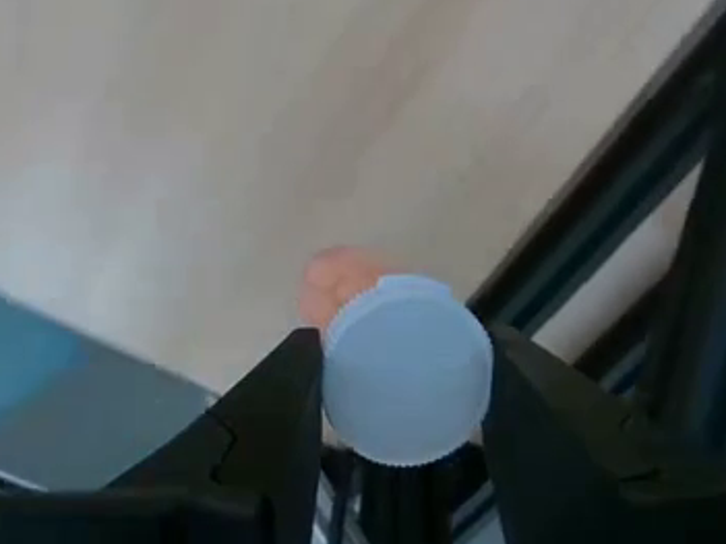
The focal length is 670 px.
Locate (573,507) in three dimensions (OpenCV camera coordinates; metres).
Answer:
(0.022, 0.025, 0.073)

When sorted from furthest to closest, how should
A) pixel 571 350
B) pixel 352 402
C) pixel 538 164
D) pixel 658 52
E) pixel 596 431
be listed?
pixel 571 350 > pixel 538 164 > pixel 658 52 > pixel 352 402 > pixel 596 431

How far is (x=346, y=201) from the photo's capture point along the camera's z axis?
0.695ft

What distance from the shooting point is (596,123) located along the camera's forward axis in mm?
191

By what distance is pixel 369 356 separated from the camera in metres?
0.099

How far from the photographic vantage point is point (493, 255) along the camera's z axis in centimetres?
21.9

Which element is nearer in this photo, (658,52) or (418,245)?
(658,52)

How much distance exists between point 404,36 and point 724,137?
8.8cm

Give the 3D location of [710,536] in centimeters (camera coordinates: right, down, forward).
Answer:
(2.6, 2.0, 5.2)

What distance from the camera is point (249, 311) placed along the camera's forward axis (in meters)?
0.241

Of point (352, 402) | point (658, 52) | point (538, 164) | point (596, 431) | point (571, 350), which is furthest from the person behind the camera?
point (571, 350)

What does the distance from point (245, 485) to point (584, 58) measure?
0.157m

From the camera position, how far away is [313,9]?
0.178 meters

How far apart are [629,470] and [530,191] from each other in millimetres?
148

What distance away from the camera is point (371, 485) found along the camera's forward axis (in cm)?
27.1

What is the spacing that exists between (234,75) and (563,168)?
99mm

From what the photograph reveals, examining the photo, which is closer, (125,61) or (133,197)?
(125,61)

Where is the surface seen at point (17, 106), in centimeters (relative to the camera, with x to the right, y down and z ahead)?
(-10.7, -5.1, 20.1)

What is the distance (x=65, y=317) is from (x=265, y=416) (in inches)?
7.95

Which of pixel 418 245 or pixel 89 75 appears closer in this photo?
pixel 89 75

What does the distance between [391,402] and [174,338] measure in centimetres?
16.8

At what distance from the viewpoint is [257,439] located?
0.070 metres

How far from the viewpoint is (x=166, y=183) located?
213 millimetres
